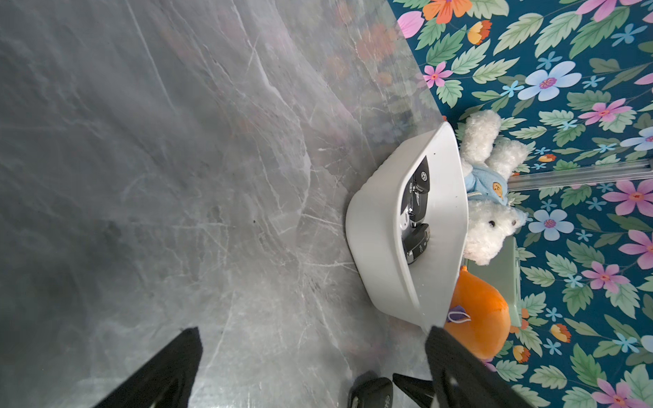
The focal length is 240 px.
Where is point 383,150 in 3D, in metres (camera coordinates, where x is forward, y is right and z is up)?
(0.322, 0.076, 0.067)

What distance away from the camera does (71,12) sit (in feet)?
0.344

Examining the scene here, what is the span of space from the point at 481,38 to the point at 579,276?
2.095 feet

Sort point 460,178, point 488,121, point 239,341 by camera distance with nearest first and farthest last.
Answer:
1. point 239,341
2. point 460,178
3. point 488,121

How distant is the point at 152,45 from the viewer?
12.8 cm

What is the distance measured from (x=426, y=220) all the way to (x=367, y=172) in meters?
0.178

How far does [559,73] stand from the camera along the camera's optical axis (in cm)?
47.2

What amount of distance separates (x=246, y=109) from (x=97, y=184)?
0.097m

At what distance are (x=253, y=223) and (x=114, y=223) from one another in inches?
2.99

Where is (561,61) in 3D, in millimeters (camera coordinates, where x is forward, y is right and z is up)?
(451, 432, 246)

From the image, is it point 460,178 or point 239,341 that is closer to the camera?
point 239,341

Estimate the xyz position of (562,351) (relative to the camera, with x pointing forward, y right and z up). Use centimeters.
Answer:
(61.3, 60.0, -35.0)

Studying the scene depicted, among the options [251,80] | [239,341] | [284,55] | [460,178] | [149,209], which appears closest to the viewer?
[149,209]

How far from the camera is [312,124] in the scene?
0.220 metres

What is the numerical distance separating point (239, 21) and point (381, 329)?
0.317 metres

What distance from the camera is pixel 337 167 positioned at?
0.243 m

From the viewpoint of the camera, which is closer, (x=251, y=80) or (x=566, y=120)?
(x=251, y=80)

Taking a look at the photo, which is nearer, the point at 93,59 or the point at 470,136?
the point at 93,59

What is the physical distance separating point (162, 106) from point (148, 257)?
7.8 cm

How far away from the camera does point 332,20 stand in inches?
10.12

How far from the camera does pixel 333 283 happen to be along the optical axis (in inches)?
8.83

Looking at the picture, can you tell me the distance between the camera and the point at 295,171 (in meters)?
0.200

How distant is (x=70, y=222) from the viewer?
9.9 centimetres
